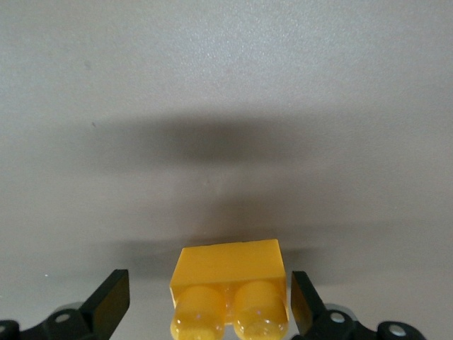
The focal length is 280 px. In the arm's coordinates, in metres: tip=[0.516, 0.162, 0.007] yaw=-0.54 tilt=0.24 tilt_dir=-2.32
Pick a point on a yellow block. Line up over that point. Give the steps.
Yellow block: at (228, 273)
Going straight down, the gripper lands at: (211, 276)
Error right in the picture ~ 0.011 m
Error up in the picture ~ 0.011 m
Picture right, in the arm's axes = (cos(yaw), sin(yaw)) = (cos(-0.54), sin(-0.54)) = (0.858, -0.514)
Picture up, in the arm's axes = (-sin(yaw), cos(yaw)) = (0.514, 0.858)
Move = error right * picture right + error up * picture up = 0.011 * (0.858, -0.514) + 0.011 * (0.514, 0.858) = (0.015, 0.004) m
Target = tip + move = (0.516, 0.162) + (0.015, 0.004) = (0.531, 0.166) m
Length of the move = sqrt(0.015**2 + 0.004**2) = 0.016 m
Lined up before moving (within 0.02 m)? 0.016 < 0.02, so yes
